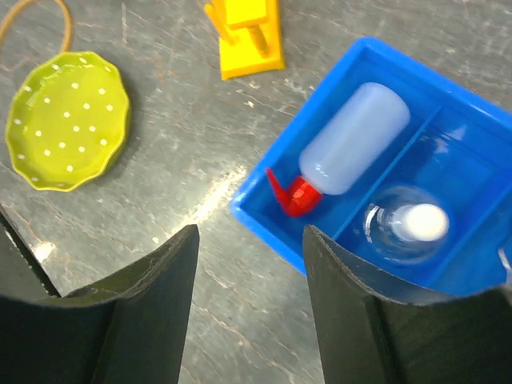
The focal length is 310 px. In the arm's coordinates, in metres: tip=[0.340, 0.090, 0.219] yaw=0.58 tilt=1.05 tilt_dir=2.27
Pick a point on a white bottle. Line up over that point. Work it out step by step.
White bottle: at (363, 128)
Going straight down, the gripper lands at: (282, 240)
Gap right in the picture ≈ 0.076 m
Gap up in the picture ≈ 0.101 m
Picture right, in the arm's axes = (cos(yaw), sin(yaw)) = (cos(0.58), sin(0.58)) = (0.836, 0.548)
Picture up, in the arm's axes = (-sin(yaw), cos(yaw)) = (-0.548, 0.836)
Move = gap right · picture right + gap up · picture up = 0.076 · (0.836, 0.548) + 0.101 · (-0.548, 0.836) = (0.008, 0.126) m
Target = tip + move = (0.340, 0.090) + (0.008, 0.126) = (0.348, 0.216) m
Length of the move = √(0.008² + 0.126²) = 0.126 m
Already lined up (within 0.02 m)? 0.126 ≥ 0.02, so no
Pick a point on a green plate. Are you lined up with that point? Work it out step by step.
Green plate: at (66, 132)
Going straight down, the gripper lands at: (282, 240)
Gap right in the picture ≈ -0.304 m
Gap up in the picture ≈ 0.153 m
Picture right, in the arm's axes = (cos(yaw), sin(yaw)) = (cos(0.58), sin(0.58)) = (0.836, 0.548)
Picture up, in the arm's axes = (-sin(yaw), cos(yaw)) = (-0.548, 0.836)
Move = gap right · picture right + gap up · picture up = -0.304 · (0.836, 0.548) + 0.153 · (-0.548, 0.836) = (-0.338, -0.039) m
Target = tip + move = (0.340, 0.090) + (-0.338, -0.039) = (0.002, 0.051) m
Length of the move = √((-0.338)² + (-0.039)²) = 0.340 m
Lined up (within 0.02 m)? 0.340 ≥ 0.02, so no
